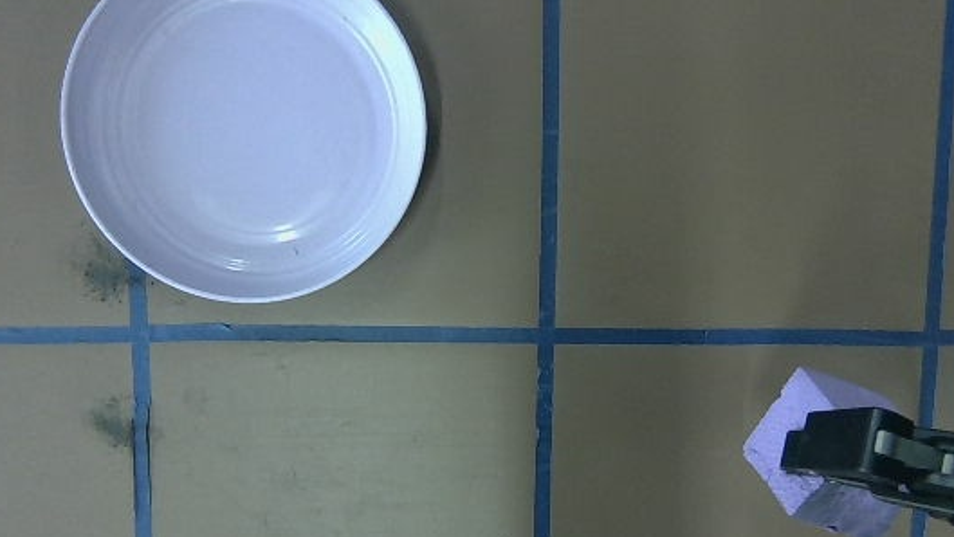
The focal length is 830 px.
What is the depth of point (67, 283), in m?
0.485
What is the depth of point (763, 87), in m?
0.497
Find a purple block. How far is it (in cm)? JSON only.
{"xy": [837, 507], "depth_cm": 42.6}
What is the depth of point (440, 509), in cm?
51.1
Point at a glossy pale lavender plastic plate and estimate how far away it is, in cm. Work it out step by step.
Pixel: (244, 110)
Endpoints: (62, 120), (424, 120)
Size in pixels = 424 - 62 = 362 px
True size ≈ 19.6 cm
Distance = focal length · true size / size in pixels = 830 · 19.6 / 362 = 44.9 cm
